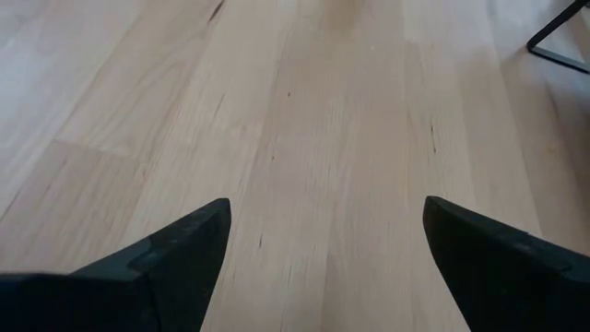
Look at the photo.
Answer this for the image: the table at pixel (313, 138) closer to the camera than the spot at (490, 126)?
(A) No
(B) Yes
B
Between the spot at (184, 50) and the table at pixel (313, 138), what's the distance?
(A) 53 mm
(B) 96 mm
B
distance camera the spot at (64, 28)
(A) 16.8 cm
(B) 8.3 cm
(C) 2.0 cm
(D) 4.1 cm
A
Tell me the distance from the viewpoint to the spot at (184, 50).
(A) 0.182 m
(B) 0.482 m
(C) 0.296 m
A
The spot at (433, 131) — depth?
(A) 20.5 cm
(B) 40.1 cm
A
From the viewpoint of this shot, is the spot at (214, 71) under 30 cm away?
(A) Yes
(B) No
A
